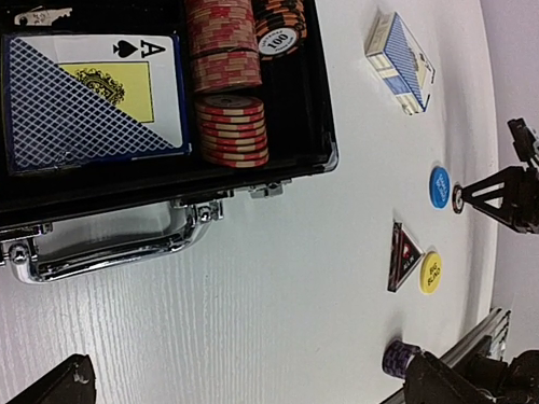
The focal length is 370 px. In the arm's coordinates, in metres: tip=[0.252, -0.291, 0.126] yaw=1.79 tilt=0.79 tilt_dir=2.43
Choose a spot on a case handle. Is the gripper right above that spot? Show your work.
Case handle: at (107, 256)
Going straight down, the gripper lands at: (111, 287)
Error right in the picture ≈ -0.004 m
Error up in the picture ≈ 0.019 m
Picture right, in the arm's axes = (cos(yaw), sin(yaw)) = (cos(1.79), sin(1.79)) = (-0.217, 0.976)
Picture up, in the arm's axes = (-sin(yaw), cos(yaw)) = (-0.976, -0.217)
Move = error right * picture right + error up * picture up = -0.004 * (-0.217, 0.976) + 0.019 * (-0.976, -0.217) = (-0.018, -0.008) m
New position = tip + move = (0.252, -0.291) + (-0.018, -0.008) = (0.234, -0.299) m
Length of the move = sqrt((-0.018)^2 + (-0.008)^2) = 0.01970 m
Lined up (within 0.02 m)? 0.01970 < 0.02, so yes
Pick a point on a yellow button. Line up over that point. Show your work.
Yellow button: at (430, 274)
Going straight down, the gripper lands at: (111, 287)
Error right in the picture ≈ 0.357 m
Error up in the picture ≈ -0.045 m (measured in the arm's xy plane; from this camera angle, the point appears above the landing spot)
Picture right, in the arm's axes = (cos(yaw), sin(yaw)) = (cos(1.79), sin(1.79)) = (-0.217, 0.976)
Picture up, in the arm's axes = (-sin(yaw), cos(yaw)) = (-0.976, -0.217)
Move = error right * picture right + error up * picture up = 0.357 * (-0.217, 0.976) + (-0.045) * (-0.976, -0.217) = (-0.034, 0.358) m
New position = tip + move = (0.252, -0.291) + (-0.034, 0.358) = (0.218, 0.067) m
Length of the move = sqrt((-0.034)^2 + 0.358^2) = 0.360 m
Already lined up (within 0.02 m)? 0.360 >= 0.02, so no
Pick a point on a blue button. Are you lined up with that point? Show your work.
Blue button: at (440, 184)
Going straight down, the gripper lands at: (111, 287)
Error right in the picture ≈ 0.373 m
Error up in the picture ≈ 0.062 m
Picture right, in the arm's axes = (cos(yaw), sin(yaw)) = (cos(1.79), sin(1.79)) = (-0.217, 0.976)
Picture up, in the arm's axes = (-sin(yaw), cos(yaw)) = (-0.976, -0.217)
Move = error right * picture right + error up * picture up = 0.373 * (-0.217, 0.976) + 0.062 * (-0.976, -0.217) = (-0.141, 0.351) m
New position = tip + move = (0.252, -0.291) + (-0.141, 0.351) = (0.111, 0.060) m
Length of the move = sqrt((-0.141)^2 + 0.351^2) = 0.378 m
Lined up (within 0.02 m)? 0.378 >= 0.02, so no
